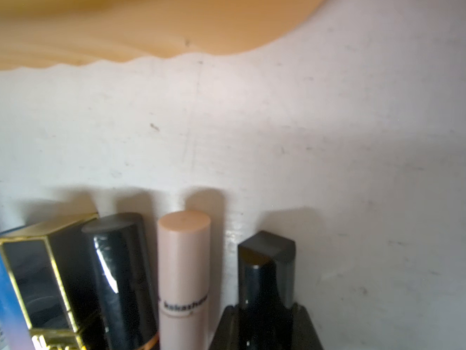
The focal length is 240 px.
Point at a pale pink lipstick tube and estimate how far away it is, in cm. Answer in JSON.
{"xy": [182, 227], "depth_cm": 8.0}
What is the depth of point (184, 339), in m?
0.088
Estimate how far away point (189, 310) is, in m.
0.086
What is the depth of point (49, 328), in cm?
9.1
